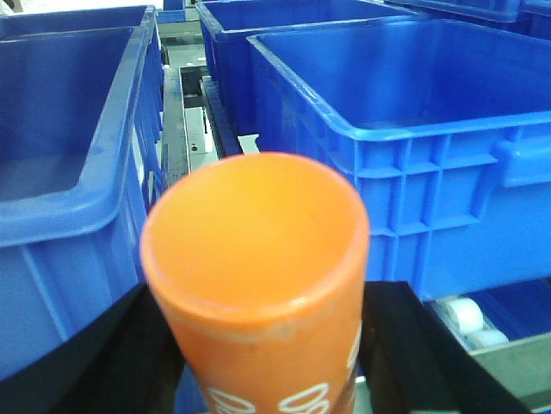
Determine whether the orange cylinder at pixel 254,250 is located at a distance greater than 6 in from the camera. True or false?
false
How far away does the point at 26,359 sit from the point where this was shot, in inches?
9.4 in, roughly.
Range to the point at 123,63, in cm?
Looks like 42.5 cm.
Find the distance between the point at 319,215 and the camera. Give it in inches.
Depth: 3.3 in.
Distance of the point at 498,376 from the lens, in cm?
Close to 31.7 cm.
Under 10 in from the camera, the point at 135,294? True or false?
true
